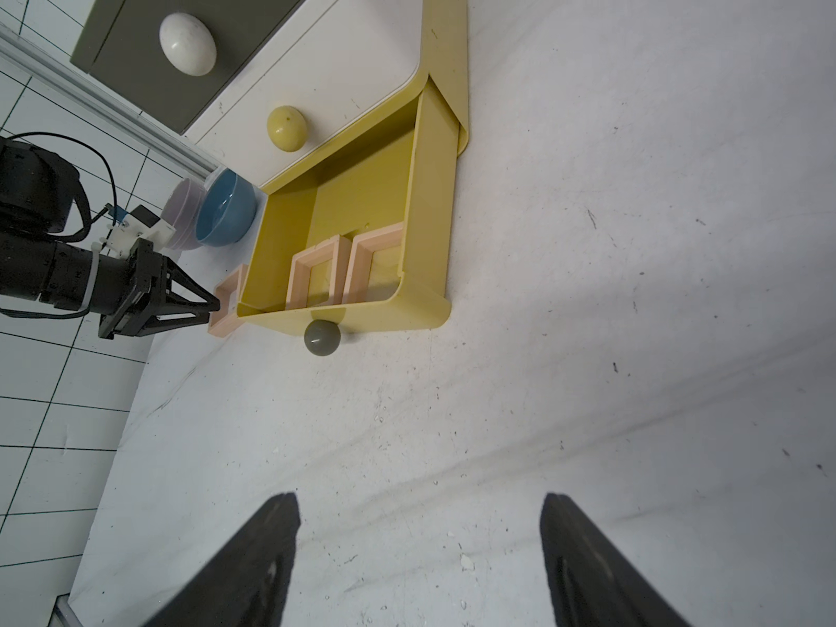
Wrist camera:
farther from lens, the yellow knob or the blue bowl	the blue bowl
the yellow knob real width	2.8 cm
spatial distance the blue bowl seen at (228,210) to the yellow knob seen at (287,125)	28.0 cm
